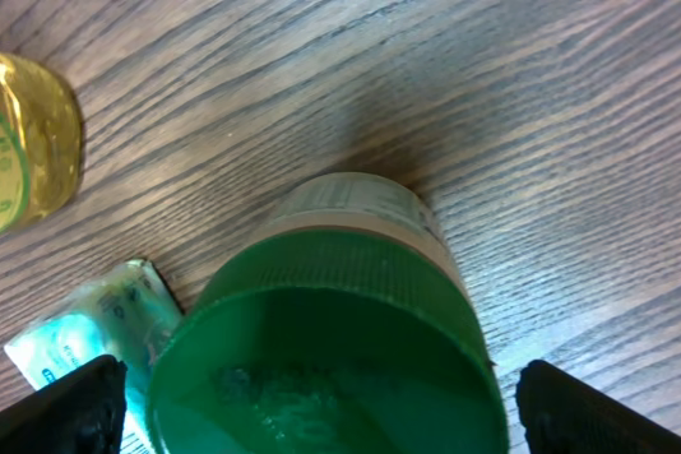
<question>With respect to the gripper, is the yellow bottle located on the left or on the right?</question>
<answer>left</answer>
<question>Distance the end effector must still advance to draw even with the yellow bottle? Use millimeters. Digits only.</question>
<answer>48</answer>
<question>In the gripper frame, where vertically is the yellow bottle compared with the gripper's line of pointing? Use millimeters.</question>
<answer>52 up</answer>
